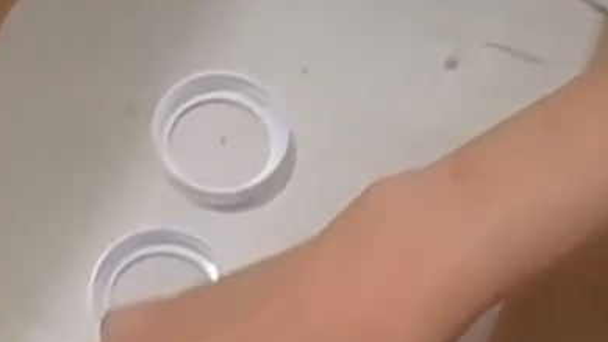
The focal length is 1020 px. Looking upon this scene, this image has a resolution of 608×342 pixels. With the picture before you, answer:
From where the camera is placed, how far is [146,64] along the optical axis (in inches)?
16.46

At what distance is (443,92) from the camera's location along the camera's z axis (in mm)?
443

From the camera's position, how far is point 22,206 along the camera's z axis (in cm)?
38.7

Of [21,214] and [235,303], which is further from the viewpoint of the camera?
[21,214]

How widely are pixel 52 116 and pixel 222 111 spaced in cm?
6.9

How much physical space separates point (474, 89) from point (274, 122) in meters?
0.089

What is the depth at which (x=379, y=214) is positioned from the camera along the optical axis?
0.296 metres

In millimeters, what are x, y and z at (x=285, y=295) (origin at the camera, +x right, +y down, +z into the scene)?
(-5, 37, 297)

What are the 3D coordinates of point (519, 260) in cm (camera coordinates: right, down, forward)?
(6.0, 2.5, 28.8)

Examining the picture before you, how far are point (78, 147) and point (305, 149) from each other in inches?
3.64

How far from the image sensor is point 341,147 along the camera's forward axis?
16.71 inches

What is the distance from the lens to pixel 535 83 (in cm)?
45.0

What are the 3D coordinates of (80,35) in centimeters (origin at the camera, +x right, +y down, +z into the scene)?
(-9.0, -5.5, 40.8)

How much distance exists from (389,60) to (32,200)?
0.165m

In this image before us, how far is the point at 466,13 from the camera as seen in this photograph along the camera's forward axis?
46.0 cm

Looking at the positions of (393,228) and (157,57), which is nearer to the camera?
(393,228)

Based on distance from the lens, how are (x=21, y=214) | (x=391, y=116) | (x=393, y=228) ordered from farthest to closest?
(x=391, y=116) > (x=21, y=214) > (x=393, y=228)

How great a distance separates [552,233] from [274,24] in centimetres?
19.1

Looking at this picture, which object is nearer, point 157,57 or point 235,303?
point 235,303

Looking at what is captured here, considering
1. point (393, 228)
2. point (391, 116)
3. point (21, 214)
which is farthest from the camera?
point (391, 116)

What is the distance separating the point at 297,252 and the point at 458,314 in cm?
5.3

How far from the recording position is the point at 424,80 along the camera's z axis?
0.444 m

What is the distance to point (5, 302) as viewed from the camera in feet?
1.240
